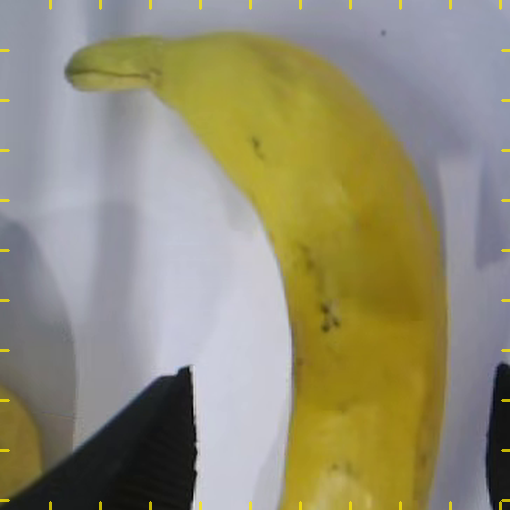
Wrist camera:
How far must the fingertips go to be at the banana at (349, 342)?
1.4 cm
